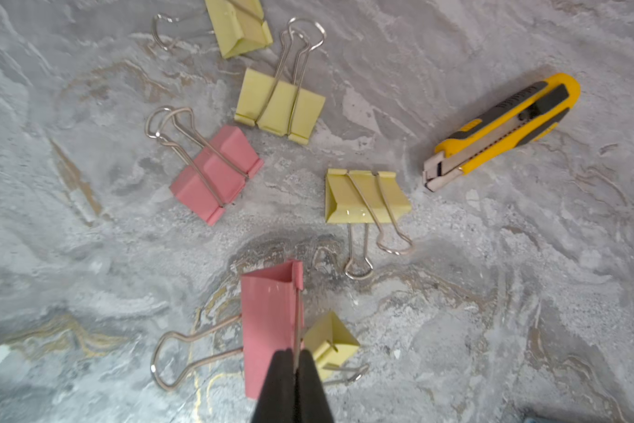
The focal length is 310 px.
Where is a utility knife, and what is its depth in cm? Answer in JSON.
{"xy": [502, 132], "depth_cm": 23.3}
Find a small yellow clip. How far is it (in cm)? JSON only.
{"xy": [329, 341], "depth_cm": 18.0}
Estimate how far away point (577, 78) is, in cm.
27.6
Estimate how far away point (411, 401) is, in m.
0.22
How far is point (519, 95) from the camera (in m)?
0.24
